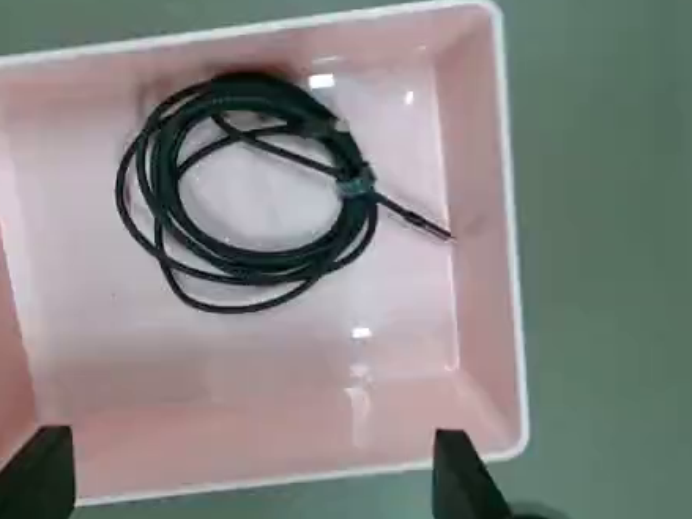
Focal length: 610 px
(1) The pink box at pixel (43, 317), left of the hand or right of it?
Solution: Looks like left.
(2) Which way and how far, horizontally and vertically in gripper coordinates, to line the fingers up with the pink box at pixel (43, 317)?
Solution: Move 0.166 meters to the left and 0.037 meters down.
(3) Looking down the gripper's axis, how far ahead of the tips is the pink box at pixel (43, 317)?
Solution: Estimated 0.260 meters.
